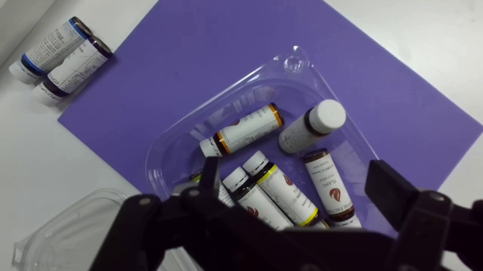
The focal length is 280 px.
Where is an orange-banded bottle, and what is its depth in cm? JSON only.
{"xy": [250, 130], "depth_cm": 24.6}
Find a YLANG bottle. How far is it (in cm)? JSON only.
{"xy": [328, 184], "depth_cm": 23.9}
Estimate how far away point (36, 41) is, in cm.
27.8
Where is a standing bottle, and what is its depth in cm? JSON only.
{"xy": [308, 130], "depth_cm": 19.4}
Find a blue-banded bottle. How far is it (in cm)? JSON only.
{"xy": [52, 46], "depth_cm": 25.5}
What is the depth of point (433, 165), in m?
0.27
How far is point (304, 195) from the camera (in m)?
0.24
